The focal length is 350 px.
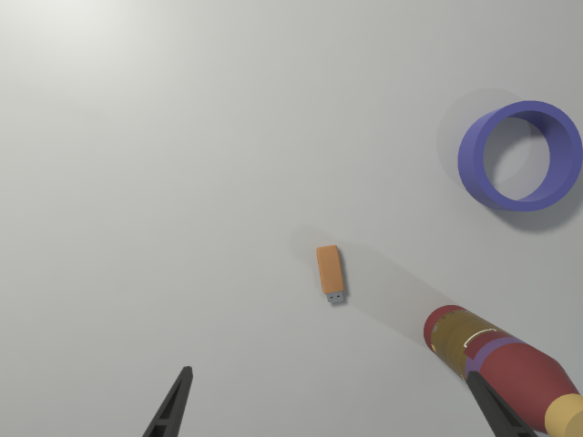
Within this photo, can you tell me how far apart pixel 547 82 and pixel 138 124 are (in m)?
0.367

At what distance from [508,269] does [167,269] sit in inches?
12.41

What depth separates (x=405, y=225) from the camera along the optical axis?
325mm

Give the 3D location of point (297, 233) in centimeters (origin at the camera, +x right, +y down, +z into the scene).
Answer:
(0.5, 1.4, 31.8)

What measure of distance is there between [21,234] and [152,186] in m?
0.127

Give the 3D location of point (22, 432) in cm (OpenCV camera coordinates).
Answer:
(-25.4, 20.2, 31.1)

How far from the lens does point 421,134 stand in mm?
321

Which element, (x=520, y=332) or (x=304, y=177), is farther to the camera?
(x=520, y=332)

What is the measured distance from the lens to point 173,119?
0.304 meters

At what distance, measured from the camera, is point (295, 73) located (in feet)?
1.014

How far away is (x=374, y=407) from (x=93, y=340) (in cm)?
27.1

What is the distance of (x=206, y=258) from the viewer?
31.3 centimetres

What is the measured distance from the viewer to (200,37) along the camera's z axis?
0.301 metres

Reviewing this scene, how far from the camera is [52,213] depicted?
0.986 ft

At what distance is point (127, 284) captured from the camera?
0.310 meters

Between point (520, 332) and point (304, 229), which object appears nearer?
point (304, 229)
